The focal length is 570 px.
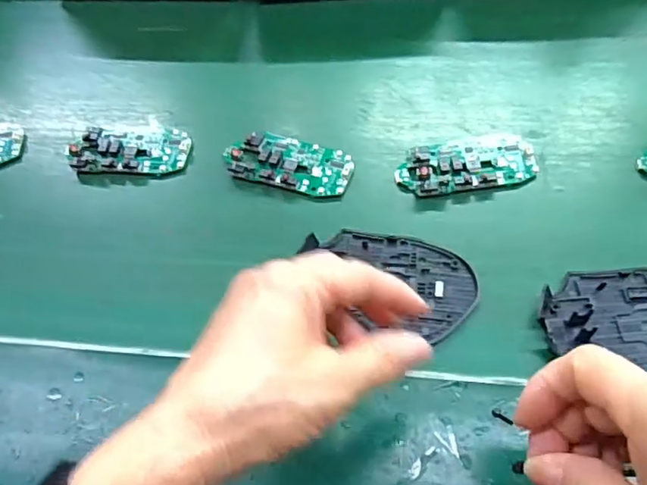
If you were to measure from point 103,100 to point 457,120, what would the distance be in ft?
0.96

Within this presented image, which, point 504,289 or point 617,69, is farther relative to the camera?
point 617,69

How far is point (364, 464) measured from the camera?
30.2cm

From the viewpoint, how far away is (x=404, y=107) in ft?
1.46

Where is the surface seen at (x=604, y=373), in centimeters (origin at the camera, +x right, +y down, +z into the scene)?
(10.4, 4.8, 21.1)

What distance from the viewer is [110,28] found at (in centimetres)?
54.5

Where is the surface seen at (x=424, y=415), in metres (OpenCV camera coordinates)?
(0.055, 0.095, 0.312)

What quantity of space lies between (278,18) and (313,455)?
0.38 m

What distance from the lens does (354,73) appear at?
47.6 cm

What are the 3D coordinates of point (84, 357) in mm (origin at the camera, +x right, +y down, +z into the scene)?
(-147, 71, 351)

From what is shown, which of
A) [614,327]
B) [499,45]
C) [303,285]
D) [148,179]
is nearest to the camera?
[303,285]

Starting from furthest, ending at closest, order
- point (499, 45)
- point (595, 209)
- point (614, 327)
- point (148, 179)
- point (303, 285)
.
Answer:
point (499, 45), point (148, 179), point (595, 209), point (614, 327), point (303, 285)

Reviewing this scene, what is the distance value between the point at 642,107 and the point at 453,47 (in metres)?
0.16

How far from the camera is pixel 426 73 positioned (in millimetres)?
466

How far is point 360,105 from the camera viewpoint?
17.70 inches

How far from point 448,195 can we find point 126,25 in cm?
35.4

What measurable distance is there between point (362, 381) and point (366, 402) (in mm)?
89

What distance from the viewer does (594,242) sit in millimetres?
371

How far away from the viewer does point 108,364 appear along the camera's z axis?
0.35 metres

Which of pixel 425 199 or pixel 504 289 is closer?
pixel 504 289

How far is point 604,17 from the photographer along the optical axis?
0.50 metres

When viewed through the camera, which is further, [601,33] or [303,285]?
[601,33]

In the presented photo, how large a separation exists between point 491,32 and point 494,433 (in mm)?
350
